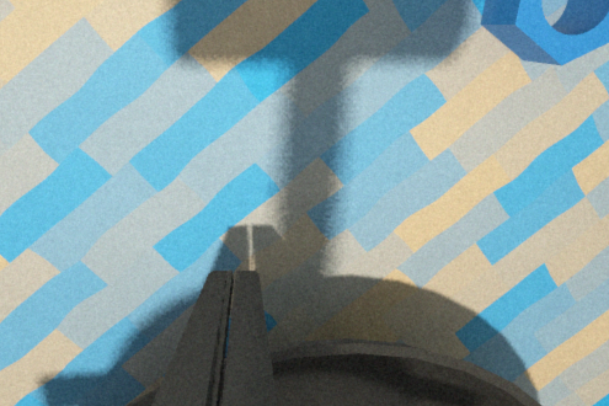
- need to line the fingers up with pixel column 281, row 201, which way, left or right?
- Right
- After a 0.59 inches push forward along its pointing axis, is the end effector still shy of pixel column 281, row 201?
- Yes
